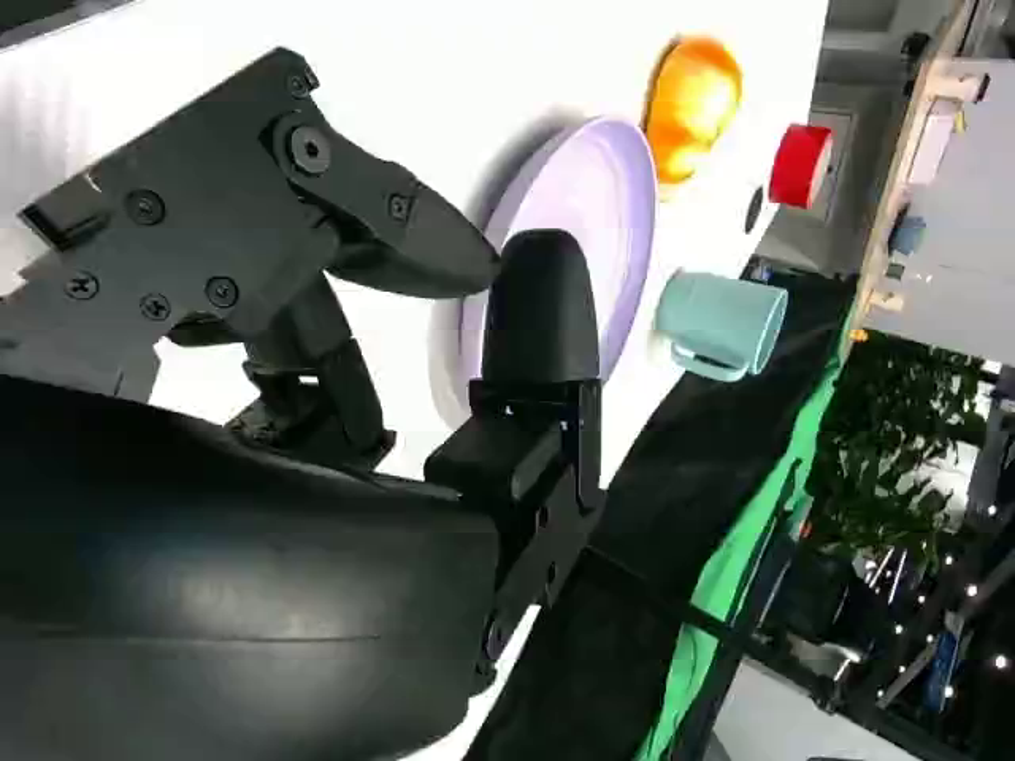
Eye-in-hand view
The red cylinder appears at a camera distance of 28 inches.
Measured from the camera, the plate is 16 inches away.
Side to side, the width of the mug is about 4 inches.
